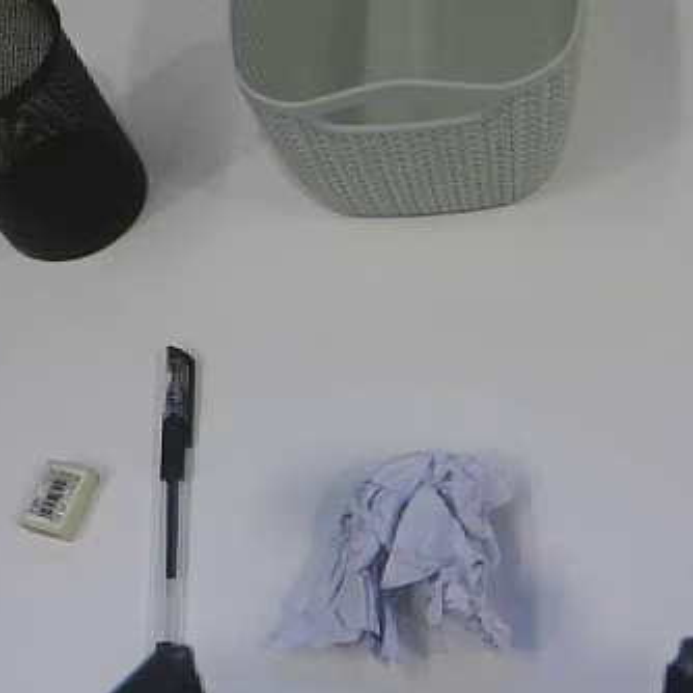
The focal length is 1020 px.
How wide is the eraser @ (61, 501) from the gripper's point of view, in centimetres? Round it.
approximately 3cm

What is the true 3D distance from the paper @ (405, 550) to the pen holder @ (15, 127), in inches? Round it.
approximately 10in

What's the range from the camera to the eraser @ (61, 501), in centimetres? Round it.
approximately 45cm

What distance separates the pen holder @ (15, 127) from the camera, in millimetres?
approximately 439mm

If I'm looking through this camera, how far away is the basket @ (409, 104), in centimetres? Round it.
approximately 41cm

